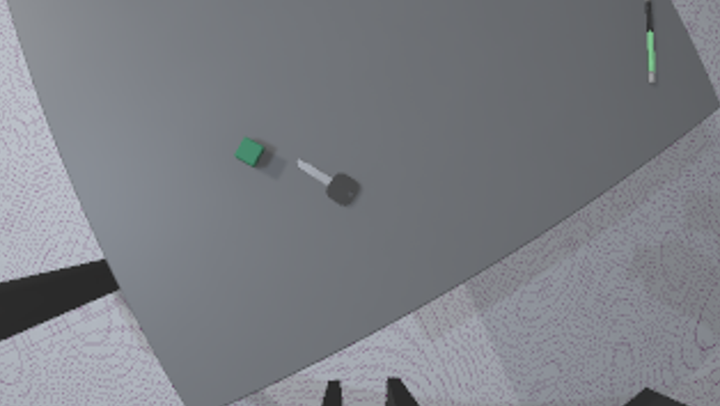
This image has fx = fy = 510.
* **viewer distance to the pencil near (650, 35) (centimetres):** 46.3
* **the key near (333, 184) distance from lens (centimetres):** 41.3
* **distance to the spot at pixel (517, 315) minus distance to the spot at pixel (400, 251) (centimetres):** 97.4
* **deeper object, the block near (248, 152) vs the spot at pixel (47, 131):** spot at pixel (47, 131)
